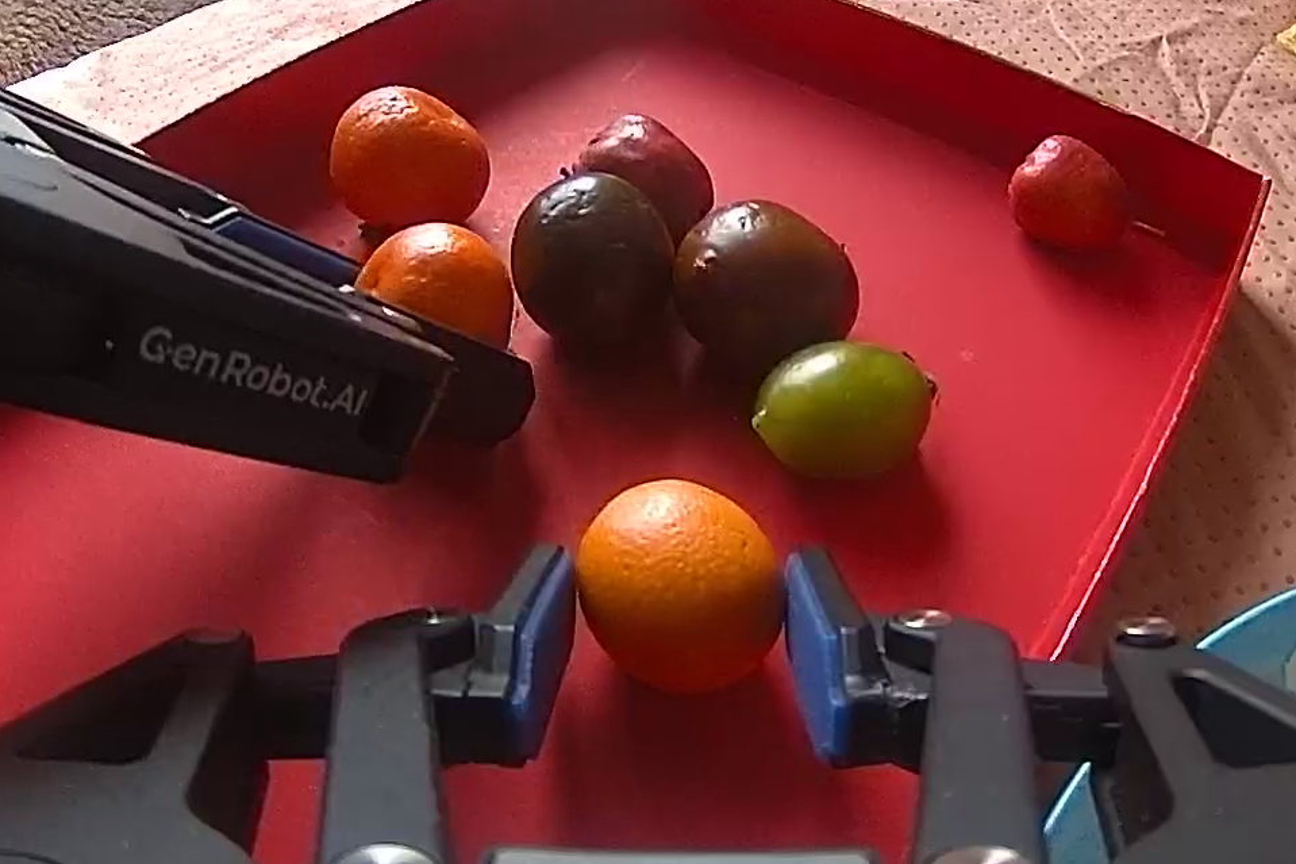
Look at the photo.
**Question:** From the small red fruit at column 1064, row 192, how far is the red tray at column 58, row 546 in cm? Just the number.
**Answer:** 25.2

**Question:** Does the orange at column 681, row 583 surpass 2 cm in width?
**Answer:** yes

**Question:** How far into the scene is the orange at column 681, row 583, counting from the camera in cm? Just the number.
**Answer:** 13.5

